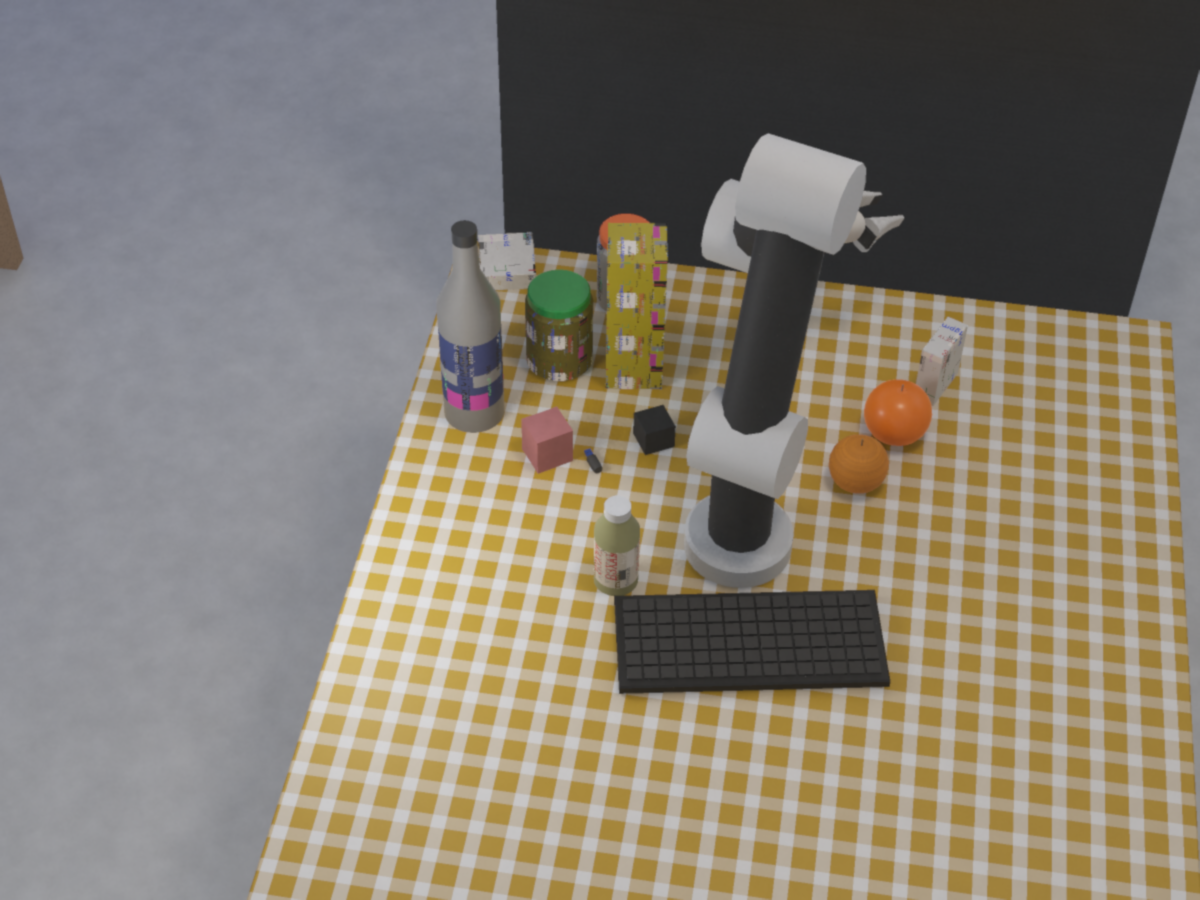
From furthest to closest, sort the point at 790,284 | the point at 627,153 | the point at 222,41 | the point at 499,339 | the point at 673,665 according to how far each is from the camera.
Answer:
the point at 222,41, the point at 627,153, the point at 499,339, the point at 673,665, the point at 790,284

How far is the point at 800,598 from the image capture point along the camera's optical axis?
2206mm

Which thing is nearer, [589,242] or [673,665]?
[673,665]

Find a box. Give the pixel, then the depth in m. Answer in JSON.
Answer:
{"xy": [636, 305], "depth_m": 2.346}

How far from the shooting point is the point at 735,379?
2.08 m

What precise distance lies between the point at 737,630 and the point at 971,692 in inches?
10.54

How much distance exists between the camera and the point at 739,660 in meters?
2.15

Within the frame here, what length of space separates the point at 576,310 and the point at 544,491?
229 millimetres

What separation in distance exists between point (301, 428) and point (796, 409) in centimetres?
115.0

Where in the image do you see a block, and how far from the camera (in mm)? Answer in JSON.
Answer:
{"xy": [654, 429], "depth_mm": 2352}

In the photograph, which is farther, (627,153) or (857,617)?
(627,153)

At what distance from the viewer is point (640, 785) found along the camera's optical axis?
2055mm

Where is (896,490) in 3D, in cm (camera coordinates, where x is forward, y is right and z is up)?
(234.2, 36.0, -4.9)

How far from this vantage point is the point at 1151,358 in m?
2.50

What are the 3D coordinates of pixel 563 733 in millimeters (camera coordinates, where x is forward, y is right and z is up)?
(2099, -40, -309)

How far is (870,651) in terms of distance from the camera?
2.16 metres

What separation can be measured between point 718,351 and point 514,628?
1.694 ft

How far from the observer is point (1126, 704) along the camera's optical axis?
6.992 feet

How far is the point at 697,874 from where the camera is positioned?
198.3 centimetres
